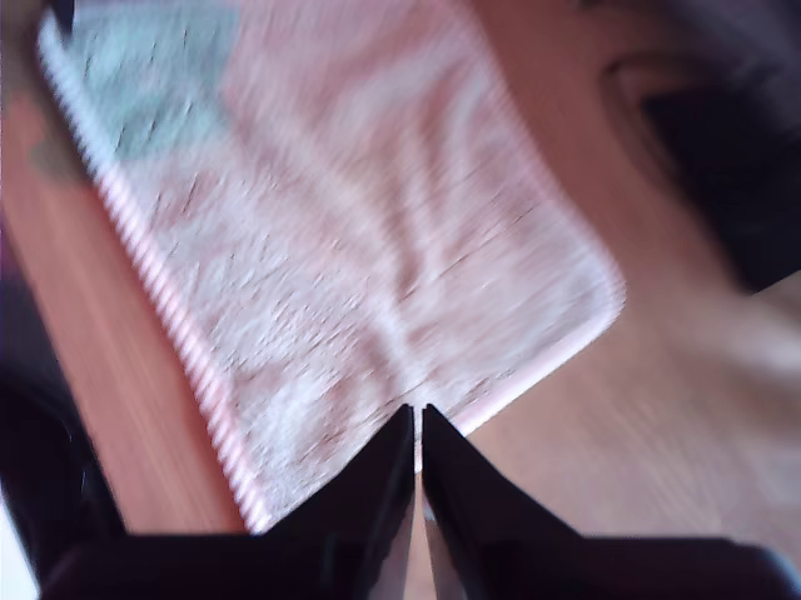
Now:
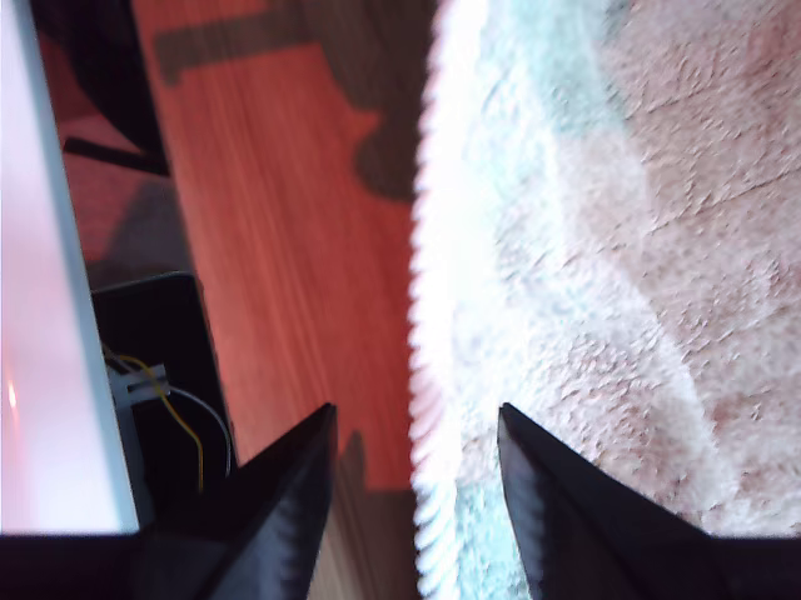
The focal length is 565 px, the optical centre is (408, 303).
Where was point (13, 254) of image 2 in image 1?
out of view
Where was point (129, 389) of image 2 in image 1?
out of view
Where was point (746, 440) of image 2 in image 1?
[419, 345]
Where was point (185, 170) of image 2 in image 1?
[11, 210]
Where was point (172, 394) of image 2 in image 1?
out of view
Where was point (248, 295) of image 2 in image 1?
[71, 292]
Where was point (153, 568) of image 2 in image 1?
on the gripper
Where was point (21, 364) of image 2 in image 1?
out of view
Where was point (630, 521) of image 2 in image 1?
on the gripper
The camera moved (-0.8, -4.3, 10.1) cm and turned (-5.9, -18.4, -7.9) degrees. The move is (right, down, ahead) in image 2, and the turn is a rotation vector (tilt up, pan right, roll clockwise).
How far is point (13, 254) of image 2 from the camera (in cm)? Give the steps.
Same point in image 1: out of view, so can't triangulate
Depth by eye ≈ 16.2 cm
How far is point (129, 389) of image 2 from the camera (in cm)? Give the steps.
Same point in image 1: out of view, so can't triangulate
Depth by eye ≈ 74.0 cm
